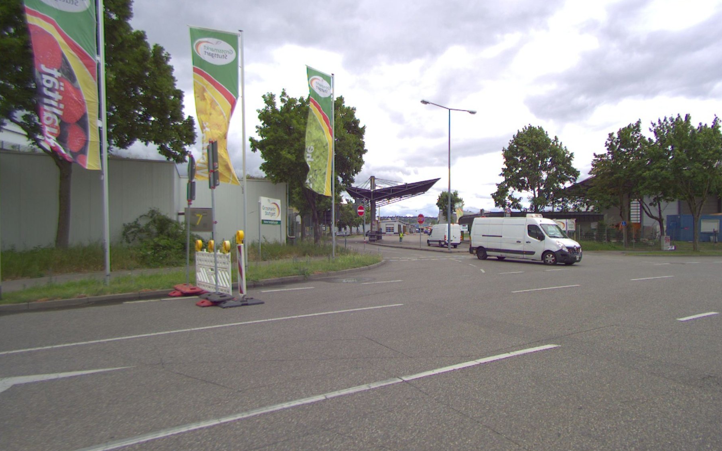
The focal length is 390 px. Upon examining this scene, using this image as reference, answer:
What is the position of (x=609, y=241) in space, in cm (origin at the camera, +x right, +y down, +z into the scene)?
(2521, 158, 3925)

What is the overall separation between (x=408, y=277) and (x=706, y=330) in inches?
298

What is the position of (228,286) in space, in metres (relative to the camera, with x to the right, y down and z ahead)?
(-2.95, 1.32, 8.90)

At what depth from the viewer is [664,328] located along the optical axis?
5971mm

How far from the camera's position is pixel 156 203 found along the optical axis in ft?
58.6

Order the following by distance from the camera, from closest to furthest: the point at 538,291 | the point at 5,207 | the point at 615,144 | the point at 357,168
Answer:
the point at 538,291 → the point at 5,207 → the point at 357,168 → the point at 615,144

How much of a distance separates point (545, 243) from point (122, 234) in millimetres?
19598

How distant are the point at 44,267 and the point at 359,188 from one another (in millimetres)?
44415

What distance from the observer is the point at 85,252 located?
45.0 ft

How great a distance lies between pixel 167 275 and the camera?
11.6 m

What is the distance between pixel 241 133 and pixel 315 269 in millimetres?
5084

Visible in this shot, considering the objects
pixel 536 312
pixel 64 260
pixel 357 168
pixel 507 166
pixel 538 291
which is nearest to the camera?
pixel 536 312

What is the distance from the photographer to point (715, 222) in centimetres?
4372

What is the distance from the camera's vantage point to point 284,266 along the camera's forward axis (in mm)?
13517

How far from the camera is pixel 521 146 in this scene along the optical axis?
44.1m

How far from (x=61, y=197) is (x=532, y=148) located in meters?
45.6

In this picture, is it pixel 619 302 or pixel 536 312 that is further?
pixel 619 302

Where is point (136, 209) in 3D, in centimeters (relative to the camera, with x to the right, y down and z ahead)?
(-979, -66, 1760)

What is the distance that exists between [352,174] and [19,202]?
16.7 metres

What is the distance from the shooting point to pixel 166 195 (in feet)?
59.2

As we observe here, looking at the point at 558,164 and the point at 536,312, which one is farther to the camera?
the point at 558,164

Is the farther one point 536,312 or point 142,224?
point 142,224

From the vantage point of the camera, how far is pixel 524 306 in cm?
758
